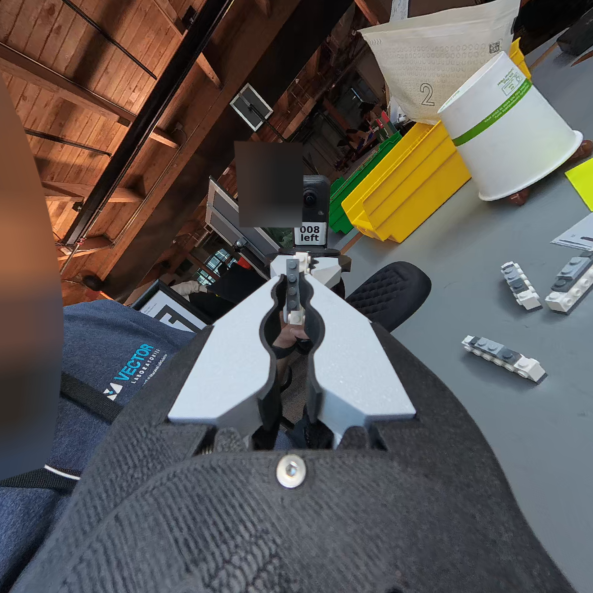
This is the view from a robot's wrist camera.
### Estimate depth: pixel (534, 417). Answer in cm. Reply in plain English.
I'd estimate 13.8 centimetres.

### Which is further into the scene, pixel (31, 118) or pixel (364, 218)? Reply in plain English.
Pixel (31, 118) is deeper.

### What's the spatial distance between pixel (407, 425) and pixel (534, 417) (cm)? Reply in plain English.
Estimated: 13.3 centimetres.

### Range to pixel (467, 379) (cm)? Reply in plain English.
Somewhere near 18.1 centimetres.

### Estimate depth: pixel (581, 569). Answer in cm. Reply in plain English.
Somewhere near 9.6 centimetres.

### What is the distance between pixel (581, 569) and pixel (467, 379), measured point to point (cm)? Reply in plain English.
~9.7 centimetres

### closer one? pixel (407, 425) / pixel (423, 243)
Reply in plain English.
Pixel (407, 425), it seems.

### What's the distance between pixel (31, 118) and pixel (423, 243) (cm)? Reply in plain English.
Just about 397.9 centimetres.

